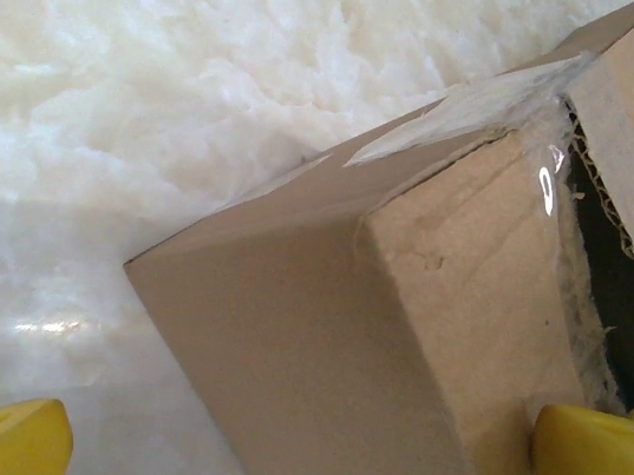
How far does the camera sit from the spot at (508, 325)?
about 9.1cm
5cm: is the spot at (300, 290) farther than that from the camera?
yes
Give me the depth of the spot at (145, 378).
about 20.3cm
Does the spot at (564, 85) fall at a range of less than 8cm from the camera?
no
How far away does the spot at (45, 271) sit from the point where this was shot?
about 18.5cm
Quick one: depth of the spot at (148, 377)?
about 20.3cm
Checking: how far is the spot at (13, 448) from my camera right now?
about 7.4cm
